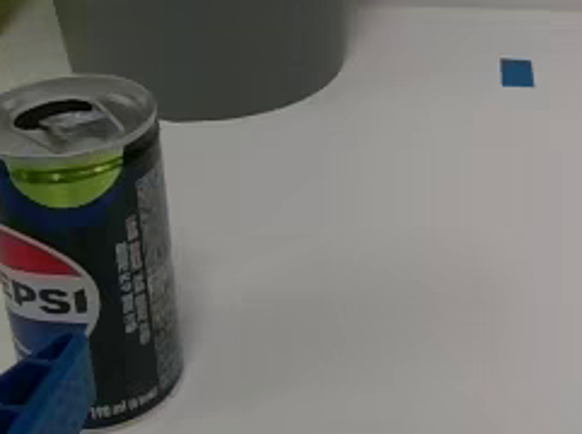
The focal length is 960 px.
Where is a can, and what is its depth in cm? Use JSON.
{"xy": [83, 249], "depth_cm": 27.1}
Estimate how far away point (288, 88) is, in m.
0.506
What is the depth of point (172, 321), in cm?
31.1
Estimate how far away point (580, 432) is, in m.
0.310
